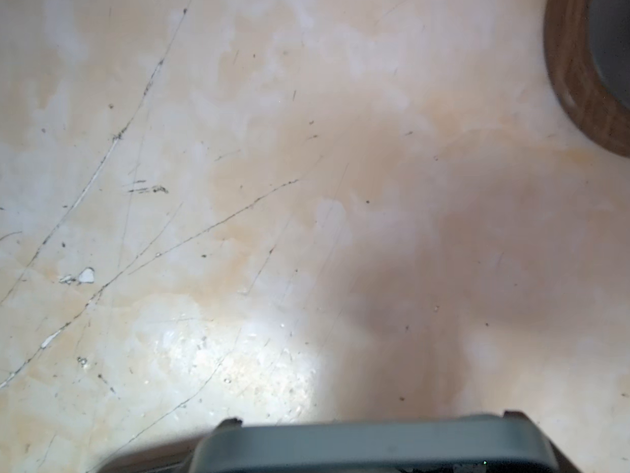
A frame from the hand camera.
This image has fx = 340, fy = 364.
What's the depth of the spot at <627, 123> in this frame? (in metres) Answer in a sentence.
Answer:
Relative to the camera, the spot at <627, 123> sits at a depth of 0.11 metres.
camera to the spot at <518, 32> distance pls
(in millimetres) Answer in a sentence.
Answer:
The range from the camera to the spot at <518, 32> is 125 millimetres.
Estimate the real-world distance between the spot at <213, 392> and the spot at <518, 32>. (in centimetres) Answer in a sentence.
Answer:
The actual distance between the spot at <213, 392> and the spot at <518, 32> is close to 19 centimetres.
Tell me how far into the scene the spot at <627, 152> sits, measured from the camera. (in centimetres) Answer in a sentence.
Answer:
The depth of the spot at <627, 152> is 12 centimetres.
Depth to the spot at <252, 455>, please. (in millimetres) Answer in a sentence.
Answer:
The estimated depth of the spot at <252, 455> from the camera is 56 millimetres.
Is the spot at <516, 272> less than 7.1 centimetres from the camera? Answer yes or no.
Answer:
no
